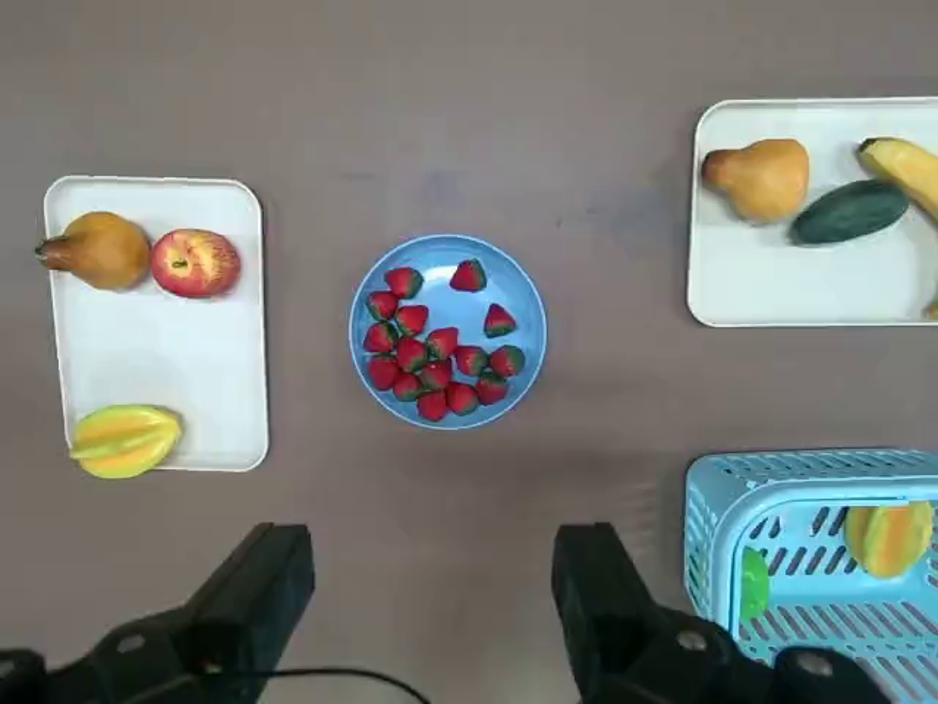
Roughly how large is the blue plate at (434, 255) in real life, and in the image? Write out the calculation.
Actual size ≈ 19.8 cm
Opposite edges: (349, 332), (545, 332)
Apparent size = 545 - 349 = 196 px
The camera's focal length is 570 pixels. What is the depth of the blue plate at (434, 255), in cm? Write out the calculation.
Distance = focal length * actual size / apparent size = 570 * 19.8 / 196 = 57.6 cm
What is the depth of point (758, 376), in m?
0.596
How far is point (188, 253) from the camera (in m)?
0.527
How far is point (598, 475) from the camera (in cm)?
61.7
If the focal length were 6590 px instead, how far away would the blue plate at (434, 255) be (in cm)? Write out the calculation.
Distance = focal length * actual size / apparent size = 6590 * 19.8 / 196 = 665.7 cm
